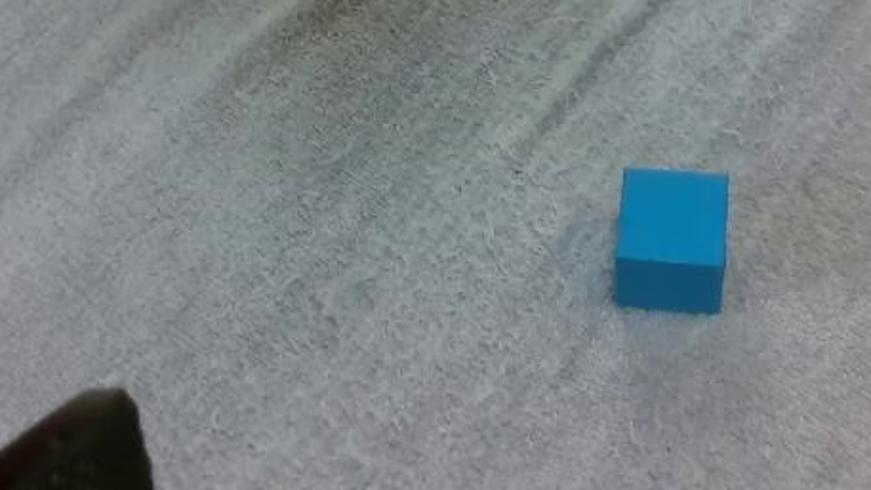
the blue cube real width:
1.5 inches.
